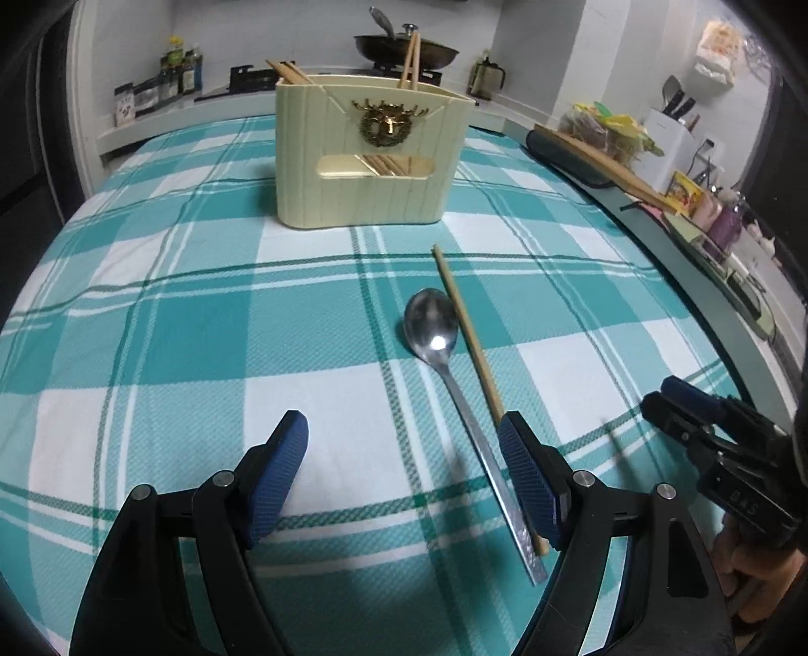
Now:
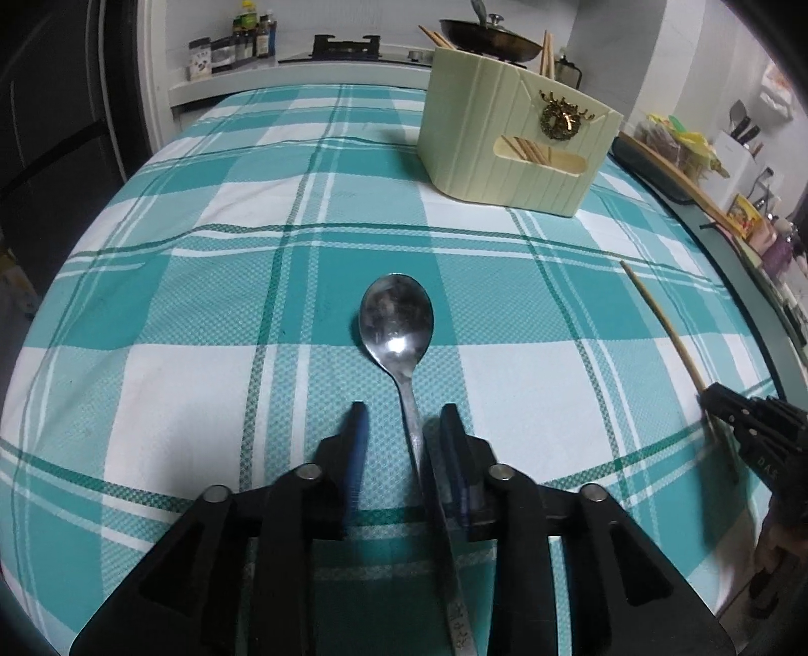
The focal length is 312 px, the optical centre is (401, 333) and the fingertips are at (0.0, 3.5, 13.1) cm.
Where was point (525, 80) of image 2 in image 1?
[334, 96]
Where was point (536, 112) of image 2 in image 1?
[353, 123]
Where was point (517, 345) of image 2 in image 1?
[305, 373]
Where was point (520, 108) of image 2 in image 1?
[335, 123]
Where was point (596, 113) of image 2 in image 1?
[430, 106]
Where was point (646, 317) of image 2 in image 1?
[510, 320]
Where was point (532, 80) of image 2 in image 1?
[341, 92]
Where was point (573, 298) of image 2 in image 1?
[396, 315]
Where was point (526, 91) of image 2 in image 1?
[337, 105]
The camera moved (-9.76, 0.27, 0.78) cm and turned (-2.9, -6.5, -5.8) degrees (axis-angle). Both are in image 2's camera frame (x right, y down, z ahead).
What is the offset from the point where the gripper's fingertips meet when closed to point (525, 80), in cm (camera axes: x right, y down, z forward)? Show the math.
Same point in image 1: (334, 96)
Lens distortion: too large to triangulate
Estimated depth ~ 15.1 cm
Right of the camera ~ 8.7 cm
Down from the camera ~ -17.7 cm
From the fingertips = (right, down, depth) - fingertips = (8.7, -17.7, 15.1) - (0.0, 3.5, 13.1) = (8.7, -21.2, 2.0) cm
Would closing now pinch that exact spot? no
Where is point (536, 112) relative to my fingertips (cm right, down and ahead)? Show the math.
Same point in image 1: (353, 123)
Lens distortion: too large to triangulate
Estimated depth ~ 17.3 cm
Right of the camera ~ 10.1 cm
Down from the camera ~ -16.6 cm
From the fingertips = (right, down, depth) - fingertips = (10.1, -16.6, 17.3) - (0.0, 3.5, 13.1) = (10.1, -20.1, 4.2) cm
Would closing now pinch that exact spot? no
